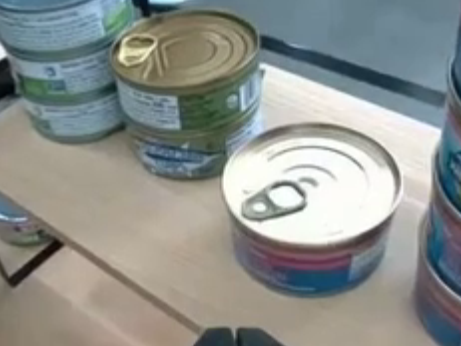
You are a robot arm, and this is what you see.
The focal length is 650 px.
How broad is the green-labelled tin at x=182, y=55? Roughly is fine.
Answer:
~8 cm
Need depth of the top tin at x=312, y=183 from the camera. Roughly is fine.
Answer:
~32 cm
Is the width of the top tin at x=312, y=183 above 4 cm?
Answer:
Yes
